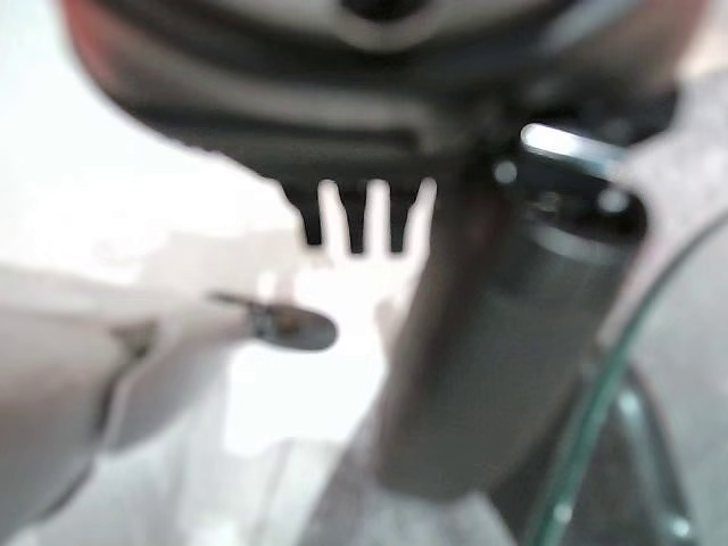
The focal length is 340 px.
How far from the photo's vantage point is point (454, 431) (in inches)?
2.86

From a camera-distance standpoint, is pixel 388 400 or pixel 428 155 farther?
pixel 388 400

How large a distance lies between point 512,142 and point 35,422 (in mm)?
139

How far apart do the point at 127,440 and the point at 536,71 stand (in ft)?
0.62

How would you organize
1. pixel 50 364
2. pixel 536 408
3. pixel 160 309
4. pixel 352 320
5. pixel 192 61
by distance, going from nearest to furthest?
pixel 192 61 < pixel 536 408 < pixel 50 364 < pixel 160 309 < pixel 352 320

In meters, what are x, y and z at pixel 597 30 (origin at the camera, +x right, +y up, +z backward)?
(0.025, 0.029, -0.039)

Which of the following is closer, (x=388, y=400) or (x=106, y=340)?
(x=388, y=400)

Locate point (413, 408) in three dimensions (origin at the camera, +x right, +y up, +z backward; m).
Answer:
(0.007, -0.026, -0.074)

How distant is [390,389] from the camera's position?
3.27 inches

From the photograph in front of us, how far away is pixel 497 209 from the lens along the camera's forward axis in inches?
1.95

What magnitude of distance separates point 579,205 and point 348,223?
129mm

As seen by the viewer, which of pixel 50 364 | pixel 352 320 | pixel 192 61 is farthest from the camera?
pixel 352 320

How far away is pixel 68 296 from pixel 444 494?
22.4 cm

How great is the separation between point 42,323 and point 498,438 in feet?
0.55

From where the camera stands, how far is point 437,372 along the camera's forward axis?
2.52 inches

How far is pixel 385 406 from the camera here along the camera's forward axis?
8.7 centimetres

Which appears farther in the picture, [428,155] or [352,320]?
[352,320]

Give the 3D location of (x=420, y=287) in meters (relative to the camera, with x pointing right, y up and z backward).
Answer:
(0.008, 0.000, -0.069)

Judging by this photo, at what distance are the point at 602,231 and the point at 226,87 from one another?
5.4 cm

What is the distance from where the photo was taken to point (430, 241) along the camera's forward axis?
0.07 meters

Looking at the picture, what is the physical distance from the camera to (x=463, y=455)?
0.08 meters

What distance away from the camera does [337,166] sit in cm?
6.5

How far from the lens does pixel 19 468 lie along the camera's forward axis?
9.0cm
